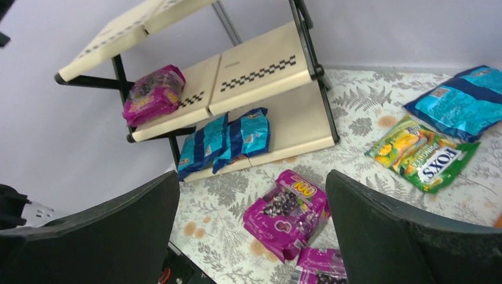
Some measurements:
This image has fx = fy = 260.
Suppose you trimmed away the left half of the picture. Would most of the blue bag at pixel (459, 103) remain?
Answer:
yes
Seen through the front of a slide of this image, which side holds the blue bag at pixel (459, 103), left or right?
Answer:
right
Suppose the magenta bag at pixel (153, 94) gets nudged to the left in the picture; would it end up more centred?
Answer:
no
